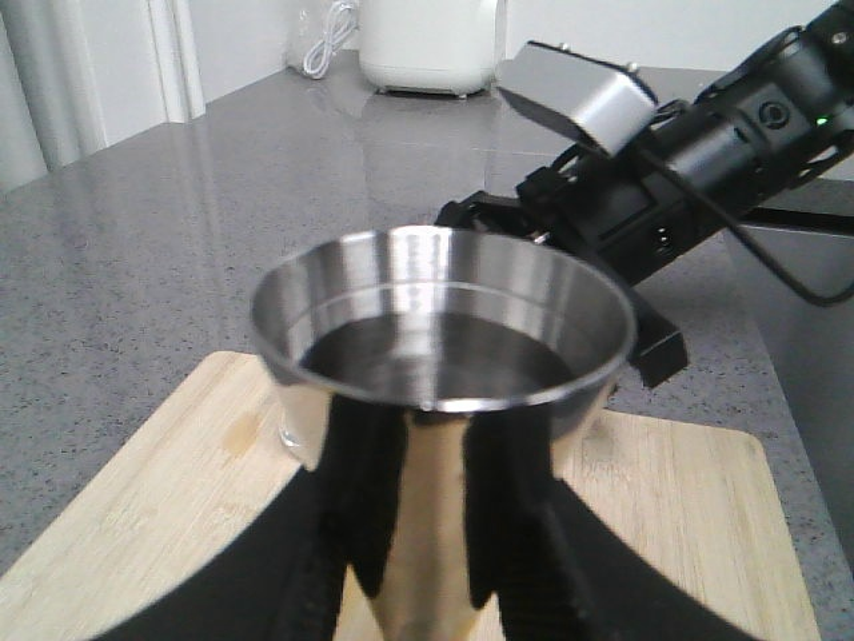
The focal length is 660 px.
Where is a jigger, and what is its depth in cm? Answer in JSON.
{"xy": [441, 359], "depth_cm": 10.5}
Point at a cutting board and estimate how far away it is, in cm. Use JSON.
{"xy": [686, 493], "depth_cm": 27.2}
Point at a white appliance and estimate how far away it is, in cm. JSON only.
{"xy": [419, 46], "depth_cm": 91.2}
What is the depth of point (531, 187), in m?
0.295
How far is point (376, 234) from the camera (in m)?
0.101
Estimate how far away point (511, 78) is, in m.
0.264
